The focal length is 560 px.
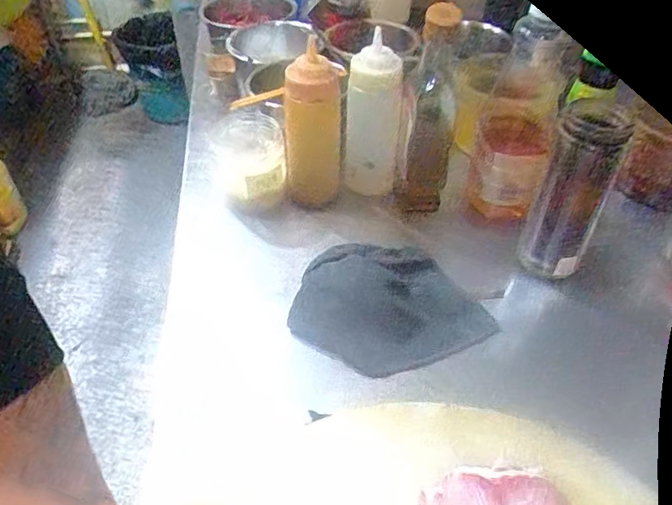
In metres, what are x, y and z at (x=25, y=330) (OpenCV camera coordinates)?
(-0.171, 0.043, 0.306)

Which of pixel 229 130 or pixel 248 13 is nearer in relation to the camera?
pixel 229 130

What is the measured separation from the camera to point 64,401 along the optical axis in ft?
0.985

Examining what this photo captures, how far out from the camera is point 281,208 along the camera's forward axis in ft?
2.230

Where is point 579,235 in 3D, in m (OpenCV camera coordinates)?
(0.243, -0.017, 0.556)

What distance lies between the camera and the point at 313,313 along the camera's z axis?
0.523 meters

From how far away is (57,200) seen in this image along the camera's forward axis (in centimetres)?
200.5

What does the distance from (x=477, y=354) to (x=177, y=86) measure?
203.4cm

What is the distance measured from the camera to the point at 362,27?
2.826 feet

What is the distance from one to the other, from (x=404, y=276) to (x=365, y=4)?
0.489 meters

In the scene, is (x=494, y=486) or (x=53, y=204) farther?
(x=53, y=204)

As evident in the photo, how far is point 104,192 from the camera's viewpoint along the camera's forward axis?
2.099m

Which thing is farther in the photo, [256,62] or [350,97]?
[256,62]

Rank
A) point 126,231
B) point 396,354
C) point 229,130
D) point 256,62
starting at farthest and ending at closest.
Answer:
point 126,231 > point 256,62 > point 229,130 > point 396,354

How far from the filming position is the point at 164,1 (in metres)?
2.593

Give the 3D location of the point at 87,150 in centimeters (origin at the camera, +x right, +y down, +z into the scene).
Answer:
(-104.9, -43.0, 235.0)

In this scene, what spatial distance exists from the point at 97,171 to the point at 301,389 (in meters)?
1.923

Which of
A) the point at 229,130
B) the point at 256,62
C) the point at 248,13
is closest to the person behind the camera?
the point at 229,130

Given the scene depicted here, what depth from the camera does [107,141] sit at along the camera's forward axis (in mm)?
2360

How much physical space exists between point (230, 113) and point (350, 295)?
29.1 centimetres

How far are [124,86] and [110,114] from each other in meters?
0.146

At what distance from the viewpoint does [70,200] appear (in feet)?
6.861

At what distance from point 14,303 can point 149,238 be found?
161.7 centimetres
